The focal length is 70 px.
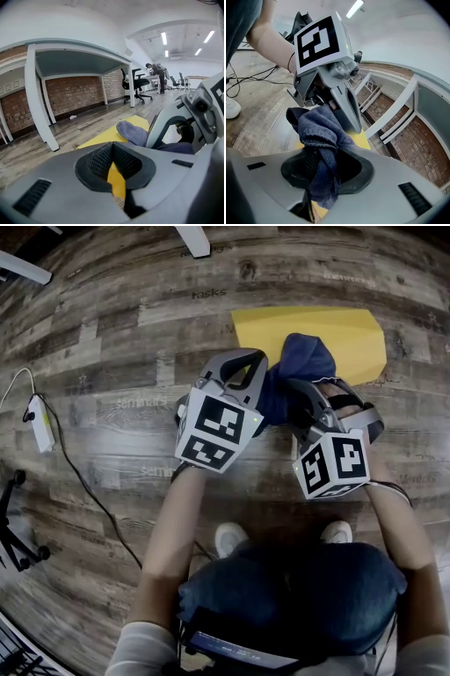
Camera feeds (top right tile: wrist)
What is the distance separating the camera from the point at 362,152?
0.239 ft

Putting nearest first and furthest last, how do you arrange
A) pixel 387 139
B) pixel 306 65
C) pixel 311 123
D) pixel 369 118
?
pixel 306 65, pixel 311 123, pixel 387 139, pixel 369 118

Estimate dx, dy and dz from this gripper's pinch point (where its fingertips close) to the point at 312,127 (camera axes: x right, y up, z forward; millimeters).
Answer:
(-12, 32, -21)

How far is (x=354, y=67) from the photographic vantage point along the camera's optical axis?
3.85 inches

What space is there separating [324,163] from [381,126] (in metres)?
0.57

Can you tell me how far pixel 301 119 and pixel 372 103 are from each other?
5.335ft

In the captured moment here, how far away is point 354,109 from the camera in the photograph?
5.51 inches

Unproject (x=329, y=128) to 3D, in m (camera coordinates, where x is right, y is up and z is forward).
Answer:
(-0.013, -0.024, 0.095)

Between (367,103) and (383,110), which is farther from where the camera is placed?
(367,103)

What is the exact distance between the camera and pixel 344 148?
0.09 m

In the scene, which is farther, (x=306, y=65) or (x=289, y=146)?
(x=289, y=146)

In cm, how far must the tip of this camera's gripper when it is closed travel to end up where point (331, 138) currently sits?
2.4

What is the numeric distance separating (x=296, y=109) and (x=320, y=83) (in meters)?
0.06

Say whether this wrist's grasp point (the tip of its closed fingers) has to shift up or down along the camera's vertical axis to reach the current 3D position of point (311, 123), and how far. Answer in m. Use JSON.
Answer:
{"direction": "up", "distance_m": 0.037}

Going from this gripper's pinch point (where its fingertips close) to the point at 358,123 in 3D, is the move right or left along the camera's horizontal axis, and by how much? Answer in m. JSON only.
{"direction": "right", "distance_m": 0.061}

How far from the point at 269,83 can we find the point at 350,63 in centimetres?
64.8

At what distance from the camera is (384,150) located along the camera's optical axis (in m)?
0.76

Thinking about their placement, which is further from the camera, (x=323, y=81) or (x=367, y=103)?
(x=367, y=103)

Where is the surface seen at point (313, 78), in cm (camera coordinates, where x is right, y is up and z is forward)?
(-2.6, 3.9, 6.7)

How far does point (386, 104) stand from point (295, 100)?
1498 mm

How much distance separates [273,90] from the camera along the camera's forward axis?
334 millimetres

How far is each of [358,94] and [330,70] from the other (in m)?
1.99

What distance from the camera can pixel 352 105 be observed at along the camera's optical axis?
14.3cm

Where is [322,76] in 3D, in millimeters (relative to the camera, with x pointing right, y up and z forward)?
(-16, 38, 65)

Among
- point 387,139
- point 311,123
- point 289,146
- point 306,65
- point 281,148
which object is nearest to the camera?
point 306,65

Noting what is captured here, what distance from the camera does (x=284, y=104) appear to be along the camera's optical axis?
0.32 meters

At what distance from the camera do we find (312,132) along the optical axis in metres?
0.08
